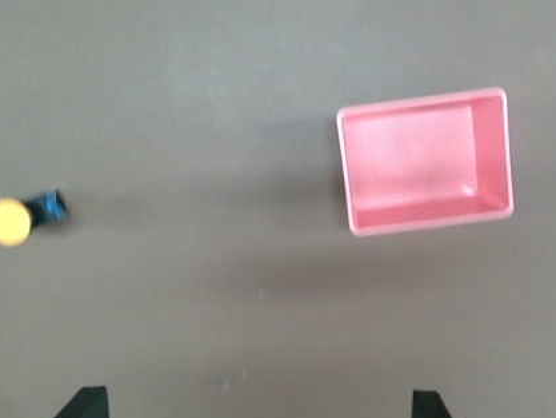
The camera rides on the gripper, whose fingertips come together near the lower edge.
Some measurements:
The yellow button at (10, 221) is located 384 mm from the end effector's fingertips.
